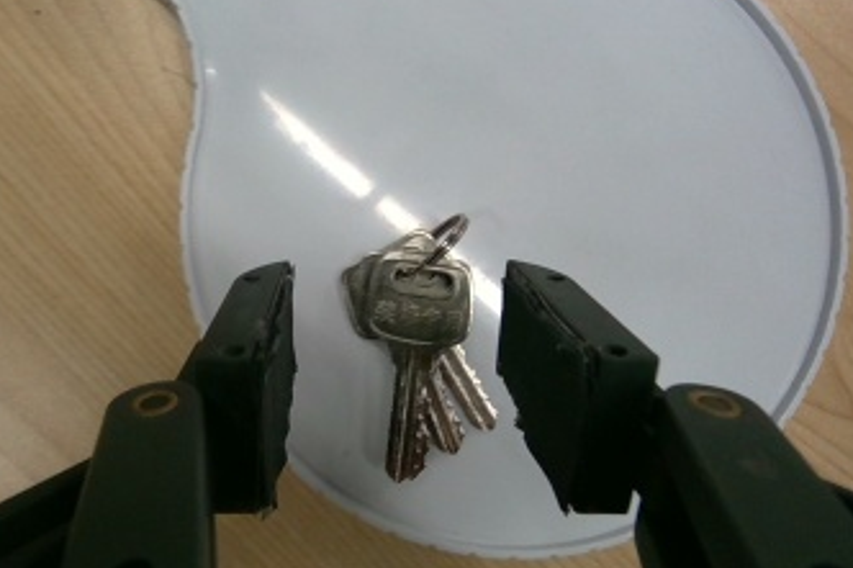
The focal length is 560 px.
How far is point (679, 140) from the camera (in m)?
0.147
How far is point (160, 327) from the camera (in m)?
0.149
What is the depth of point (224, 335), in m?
0.077
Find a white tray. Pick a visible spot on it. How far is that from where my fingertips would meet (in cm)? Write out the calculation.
Where the fingertips would meet: pixel (395, 307), depth ≈ 11.2 cm
White tray: pixel (581, 104), depth ≈ 14.7 cm
Forward = object depth - fingertip depth = 14.7 - 11.2 = 3.5 cm
Right of the fingertips ≈ 5.2 cm
Down from the fingertips ≈ -5.2 cm
Total distance = √(forward² + right² + down²) = √(3.5² + 5.2² + (-5.2)²) = 8.1 cm
